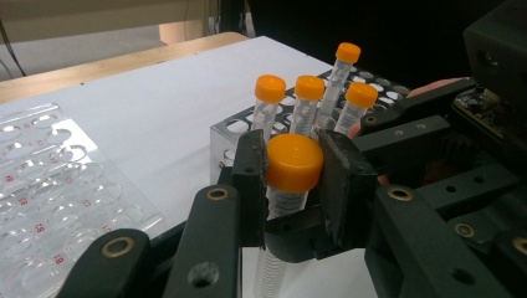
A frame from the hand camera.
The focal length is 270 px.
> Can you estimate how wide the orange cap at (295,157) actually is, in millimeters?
18 mm, roughly.
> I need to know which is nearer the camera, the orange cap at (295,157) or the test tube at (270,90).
The orange cap is nearer the lens.
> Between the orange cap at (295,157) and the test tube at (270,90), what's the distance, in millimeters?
Somewhere around 102 mm.
